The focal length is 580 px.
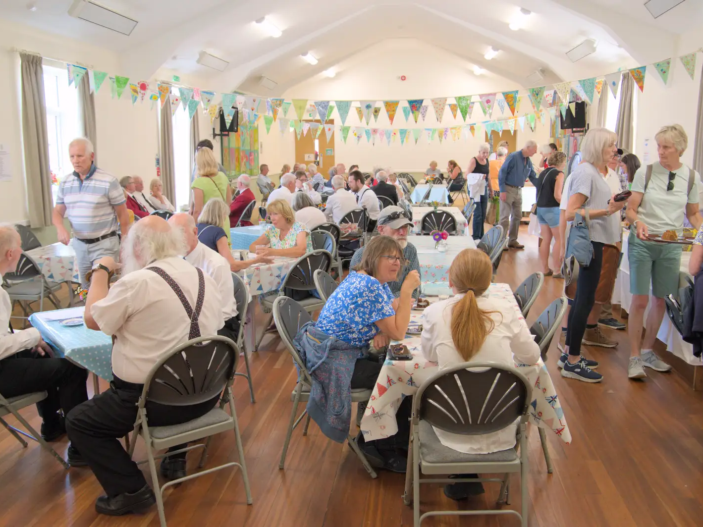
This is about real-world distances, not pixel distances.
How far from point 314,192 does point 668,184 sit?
6855 millimetres

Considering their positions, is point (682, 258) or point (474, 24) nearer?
point (682, 258)

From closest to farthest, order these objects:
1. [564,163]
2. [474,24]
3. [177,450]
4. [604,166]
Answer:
[177,450], [604,166], [564,163], [474,24]

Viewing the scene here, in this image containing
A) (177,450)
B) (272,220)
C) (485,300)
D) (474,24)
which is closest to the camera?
(485,300)

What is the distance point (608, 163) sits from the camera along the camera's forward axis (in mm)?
3805

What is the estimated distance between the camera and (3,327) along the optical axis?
8.53 feet

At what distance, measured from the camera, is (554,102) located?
897 centimetres

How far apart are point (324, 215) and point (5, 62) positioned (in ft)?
12.5

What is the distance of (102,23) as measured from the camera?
23.3 ft

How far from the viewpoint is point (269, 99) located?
9.79 m

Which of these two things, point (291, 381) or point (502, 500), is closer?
point (502, 500)

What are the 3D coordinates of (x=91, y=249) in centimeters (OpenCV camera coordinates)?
(-183, -10, 410)

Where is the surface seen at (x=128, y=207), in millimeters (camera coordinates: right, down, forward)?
(-2484, -625, 6480)

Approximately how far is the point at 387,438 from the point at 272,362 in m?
1.72

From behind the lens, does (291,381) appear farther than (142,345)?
Yes

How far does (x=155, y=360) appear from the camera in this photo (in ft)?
7.76

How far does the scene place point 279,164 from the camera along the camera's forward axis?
17.2 meters

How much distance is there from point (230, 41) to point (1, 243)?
27.7 ft

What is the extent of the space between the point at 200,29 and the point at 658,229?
7.13m

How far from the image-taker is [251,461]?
2.96 metres

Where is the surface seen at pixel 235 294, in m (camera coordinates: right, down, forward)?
(-0.70, 0.19, 3.52)

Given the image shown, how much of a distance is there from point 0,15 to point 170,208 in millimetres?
2890

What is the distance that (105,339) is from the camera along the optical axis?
271 centimetres
